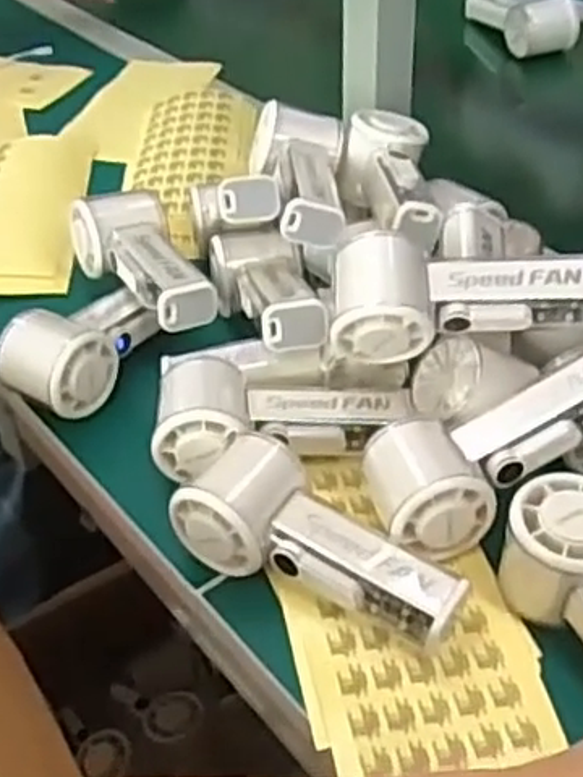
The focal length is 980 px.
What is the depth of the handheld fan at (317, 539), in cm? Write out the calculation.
Opposite edges: (206, 470), (433, 643)
Physical size ≈ 14.6 cm
Apparent size = √((433 − 206)² + (643 − 470)²) = 285 px
Depth = focal length × physical size / apparent size = 980 × 14.6 / 285 = 50.2 cm
